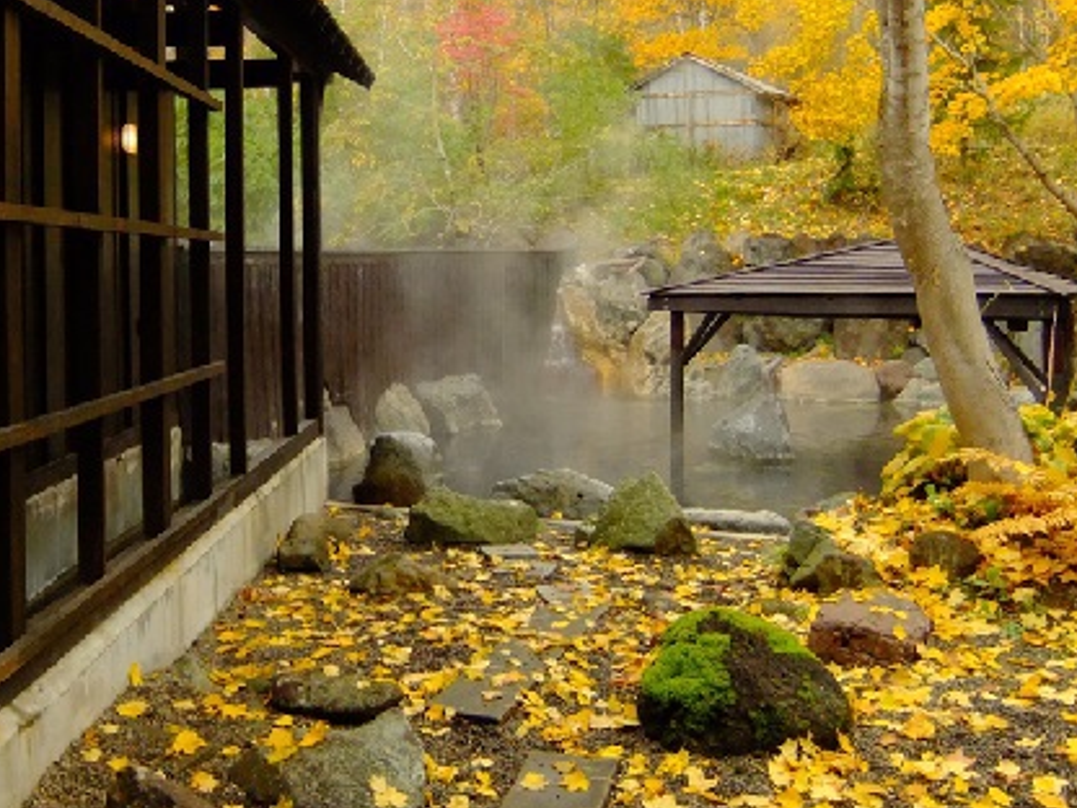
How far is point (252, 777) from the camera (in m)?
4.012
